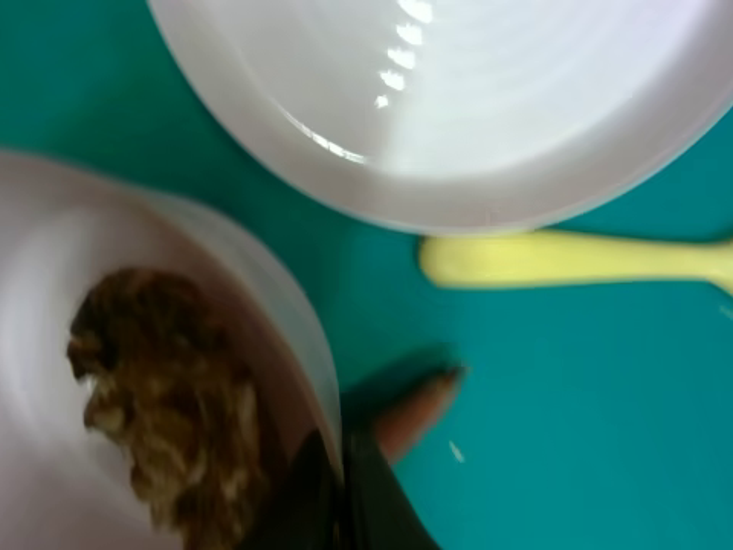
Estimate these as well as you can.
Range to point <429, 382>?
1: 5.7 inches
2: 8.1 inches
3: 11.5 inches

2: 8.1 inches

Range to point <422, 320>?
1: 5.6 inches
2: 7.8 inches

2: 7.8 inches

Range to point <683, 179>?
1: 7.5 inches
2: 16.3 inches

1: 7.5 inches

Range to point <697, 211>?
1: 2.4 inches
2: 7.6 inches
3: 4.2 inches

2: 7.6 inches

Range to point <52, 226>?
1: 7.4 inches
2: 4.8 inches

2: 4.8 inches

Range to point <710, 497>?
1: 27.9 inches
2: 9.2 inches
3: 16.0 inches
4: 48.7 inches

2: 9.2 inches

